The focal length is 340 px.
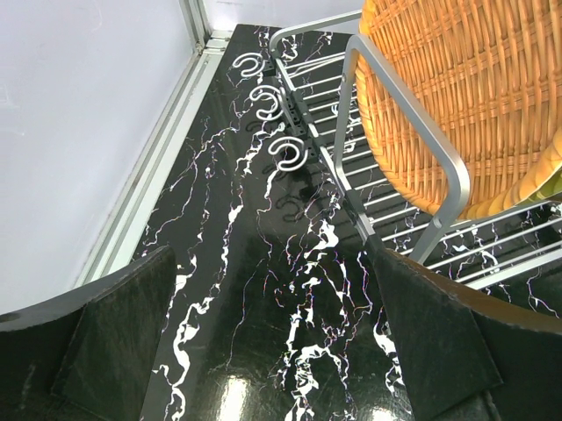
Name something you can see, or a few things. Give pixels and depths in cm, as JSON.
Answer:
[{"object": "orange woven plate", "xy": [464, 96], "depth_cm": 18.8}]

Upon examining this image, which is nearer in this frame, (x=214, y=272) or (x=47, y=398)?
(x=47, y=398)

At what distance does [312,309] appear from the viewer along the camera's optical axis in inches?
15.36

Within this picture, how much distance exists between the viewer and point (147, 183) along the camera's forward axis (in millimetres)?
505

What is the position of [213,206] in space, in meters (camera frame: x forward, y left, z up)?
(0.460, 0.092, 0.010)

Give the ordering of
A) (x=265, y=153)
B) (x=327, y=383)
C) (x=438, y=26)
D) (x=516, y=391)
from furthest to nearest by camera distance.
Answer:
1. (x=265, y=153)
2. (x=327, y=383)
3. (x=438, y=26)
4. (x=516, y=391)

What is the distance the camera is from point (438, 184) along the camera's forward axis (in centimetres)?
22.3

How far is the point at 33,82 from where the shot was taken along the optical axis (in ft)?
1.166

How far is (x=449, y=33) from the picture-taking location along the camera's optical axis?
0.190 metres

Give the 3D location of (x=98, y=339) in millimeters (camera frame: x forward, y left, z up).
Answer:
(84, 46, -31)

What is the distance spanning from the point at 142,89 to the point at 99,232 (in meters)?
0.235

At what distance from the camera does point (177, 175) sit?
48.8 cm

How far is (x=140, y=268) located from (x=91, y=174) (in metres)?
0.413

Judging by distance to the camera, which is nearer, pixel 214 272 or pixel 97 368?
pixel 97 368

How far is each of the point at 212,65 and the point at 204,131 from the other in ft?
0.540

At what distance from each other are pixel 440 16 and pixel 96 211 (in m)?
0.470

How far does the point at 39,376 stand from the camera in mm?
64

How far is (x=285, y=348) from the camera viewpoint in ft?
1.217
